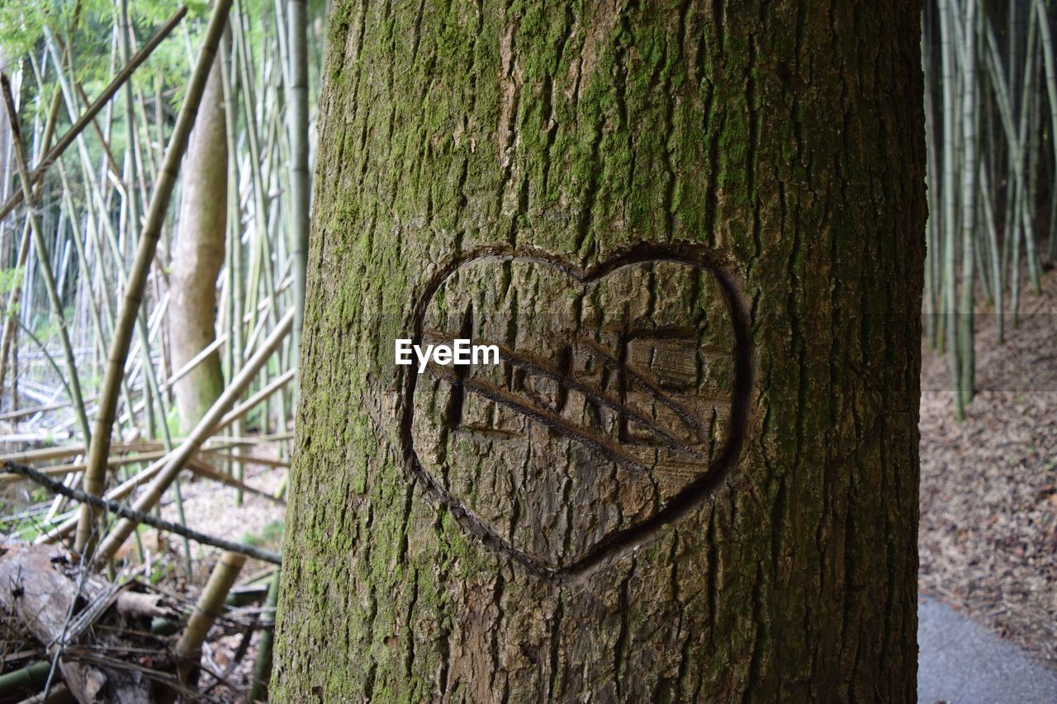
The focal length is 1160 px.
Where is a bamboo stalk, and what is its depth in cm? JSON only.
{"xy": [196, 437], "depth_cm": 373.9}
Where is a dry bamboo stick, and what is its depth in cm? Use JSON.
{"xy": [142, 515], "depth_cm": 337.7}
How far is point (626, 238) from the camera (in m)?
2.205
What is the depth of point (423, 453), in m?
2.268
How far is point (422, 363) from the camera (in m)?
2.280
